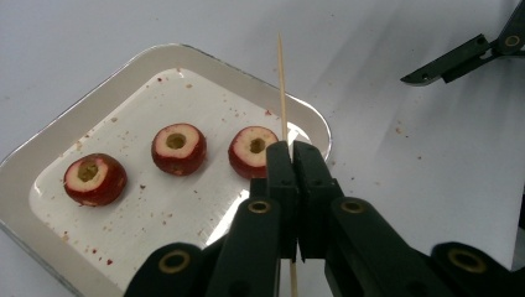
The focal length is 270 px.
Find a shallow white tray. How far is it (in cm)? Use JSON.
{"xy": [176, 86], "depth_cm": 19.7}
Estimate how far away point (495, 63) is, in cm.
22.2
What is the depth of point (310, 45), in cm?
22.9
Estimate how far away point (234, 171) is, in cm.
16.4
